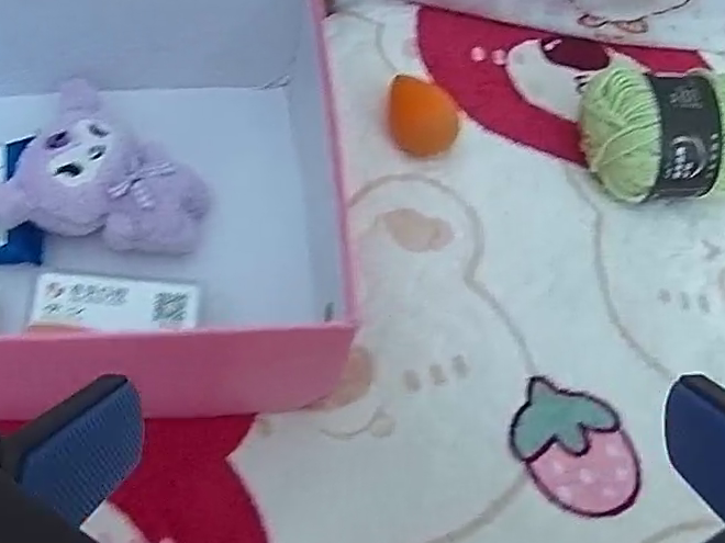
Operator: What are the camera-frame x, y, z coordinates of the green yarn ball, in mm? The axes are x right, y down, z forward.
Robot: [161, -35, 455]
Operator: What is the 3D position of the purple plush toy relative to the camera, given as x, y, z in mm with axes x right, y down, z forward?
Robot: [-145, -4, 398]
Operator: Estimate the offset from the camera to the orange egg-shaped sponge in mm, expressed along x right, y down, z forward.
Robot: [16, -46, 474]
